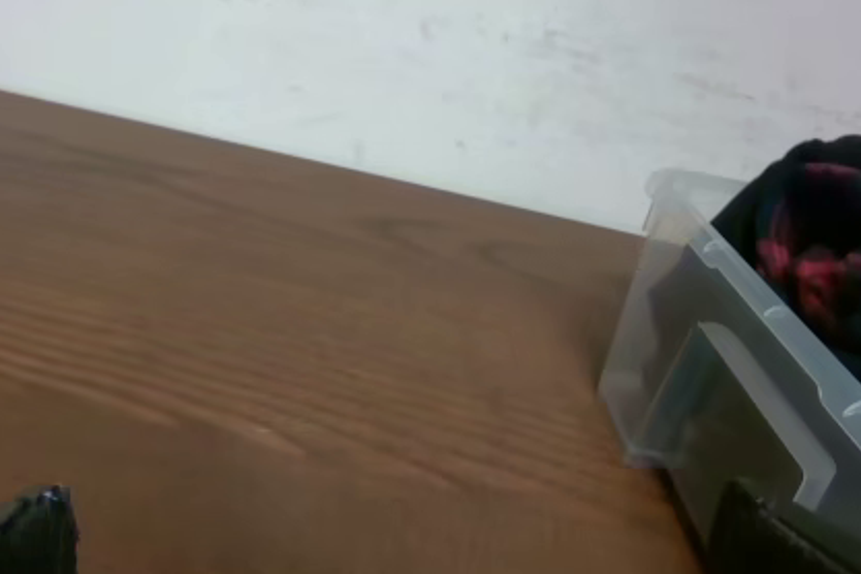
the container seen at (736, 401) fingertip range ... 9.3 inches
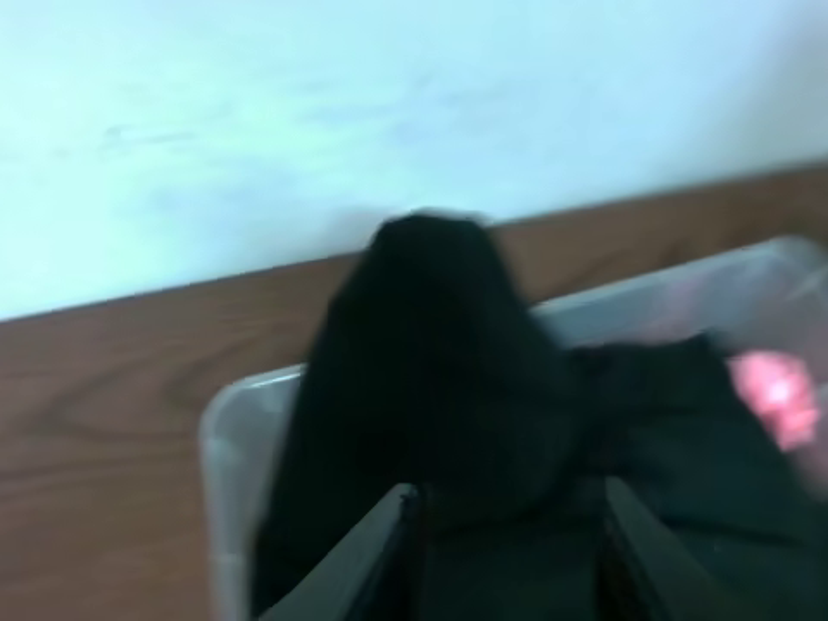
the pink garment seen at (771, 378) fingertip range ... 13.3 inches
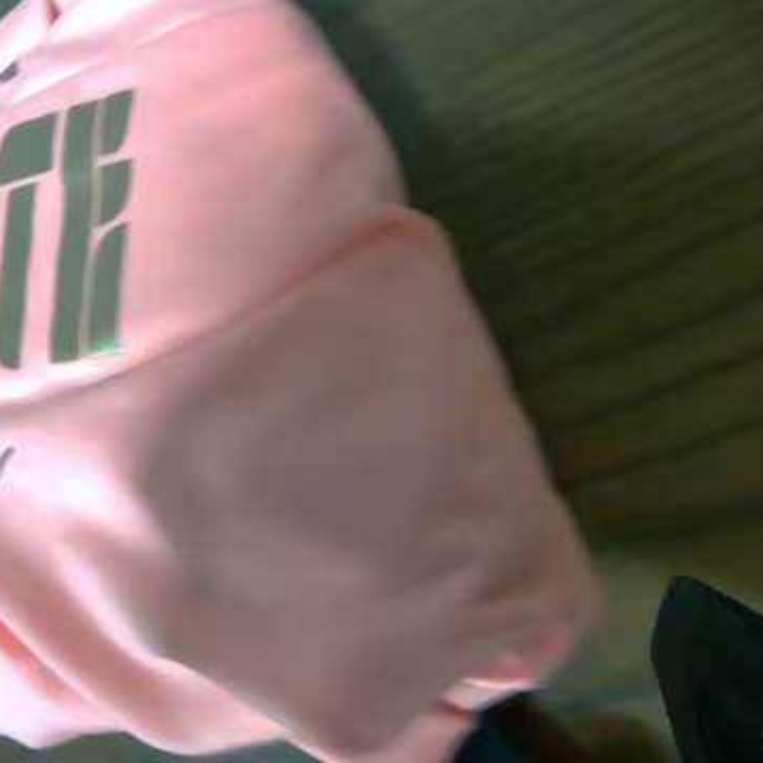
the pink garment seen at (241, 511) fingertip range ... 1.3 inches
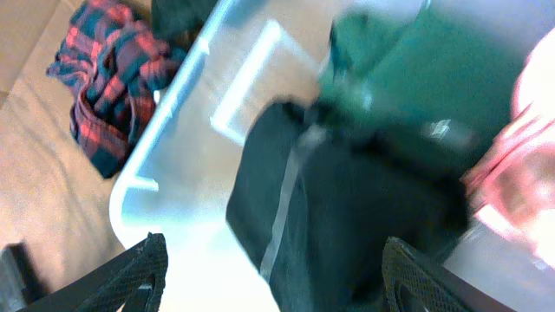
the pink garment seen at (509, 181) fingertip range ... 6.1 inches
